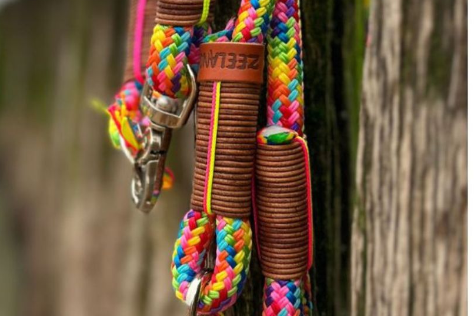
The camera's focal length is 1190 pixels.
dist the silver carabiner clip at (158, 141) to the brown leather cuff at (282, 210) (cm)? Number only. 6.5
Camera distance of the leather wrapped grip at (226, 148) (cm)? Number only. 47.8
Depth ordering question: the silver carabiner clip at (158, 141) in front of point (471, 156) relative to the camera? No
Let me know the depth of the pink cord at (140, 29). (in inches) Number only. 22.9
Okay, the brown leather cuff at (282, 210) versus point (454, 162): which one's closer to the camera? point (454, 162)
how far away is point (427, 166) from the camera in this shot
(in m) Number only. 0.424
